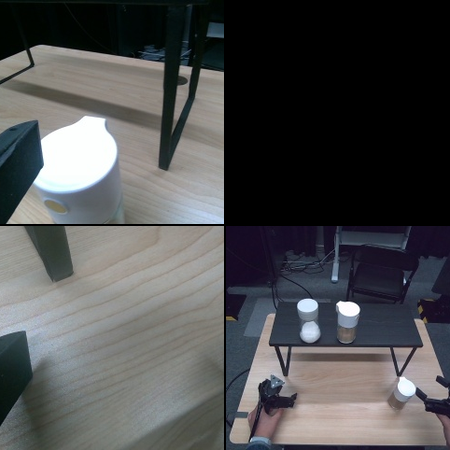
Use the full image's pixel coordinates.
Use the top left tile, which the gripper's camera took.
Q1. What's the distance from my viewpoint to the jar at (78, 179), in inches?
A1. 4.1

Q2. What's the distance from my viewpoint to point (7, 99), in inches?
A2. 16.8

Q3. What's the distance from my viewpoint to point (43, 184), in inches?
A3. 4.2

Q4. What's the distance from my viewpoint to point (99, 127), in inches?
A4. 5.3

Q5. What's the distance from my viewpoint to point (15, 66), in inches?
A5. 22.4

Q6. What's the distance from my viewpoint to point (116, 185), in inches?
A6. 4.8

